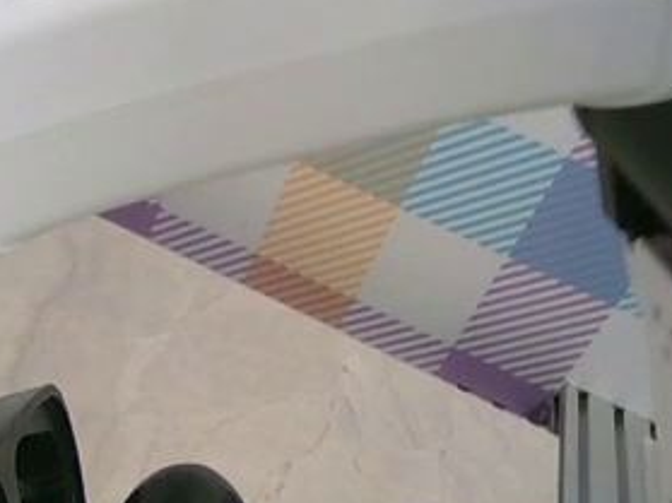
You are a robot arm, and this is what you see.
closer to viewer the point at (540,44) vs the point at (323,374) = The point at (540,44).
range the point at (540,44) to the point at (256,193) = 22.2 inches.
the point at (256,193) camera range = 29.8 inches.
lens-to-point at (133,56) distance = 7.2 inches.
